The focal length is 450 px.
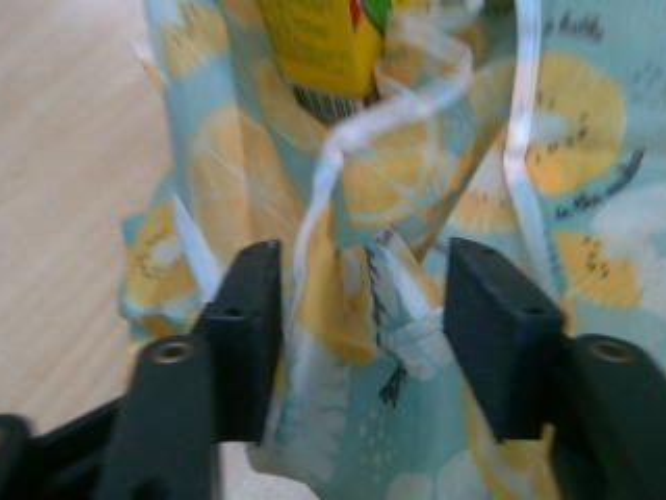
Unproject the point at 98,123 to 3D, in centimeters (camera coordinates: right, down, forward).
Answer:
(-12.5, -6.7, 23.5)

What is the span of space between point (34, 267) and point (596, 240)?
228 millimetres

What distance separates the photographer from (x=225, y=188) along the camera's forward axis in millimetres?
111

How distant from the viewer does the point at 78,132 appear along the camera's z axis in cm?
23.6

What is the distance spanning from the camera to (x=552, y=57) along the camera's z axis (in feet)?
0.512

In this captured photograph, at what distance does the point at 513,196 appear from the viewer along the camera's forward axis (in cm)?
15.1

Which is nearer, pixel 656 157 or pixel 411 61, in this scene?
pixel 656 157

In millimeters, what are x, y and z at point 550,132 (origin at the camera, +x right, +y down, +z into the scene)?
(75, -40, 157)

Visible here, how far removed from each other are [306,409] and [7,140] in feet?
0.792

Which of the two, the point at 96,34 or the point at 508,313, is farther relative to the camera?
the point at 96,34

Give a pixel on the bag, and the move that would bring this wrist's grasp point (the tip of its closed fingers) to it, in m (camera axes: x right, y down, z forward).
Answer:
[604, 157], offset (0.085, -0.038, 0.039)

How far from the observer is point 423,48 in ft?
0.579

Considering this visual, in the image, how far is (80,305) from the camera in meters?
0.191

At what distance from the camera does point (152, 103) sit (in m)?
0.234

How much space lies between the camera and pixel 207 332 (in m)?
0.073

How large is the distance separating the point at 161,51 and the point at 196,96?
0.018 metres

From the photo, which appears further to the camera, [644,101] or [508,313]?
[644,101]
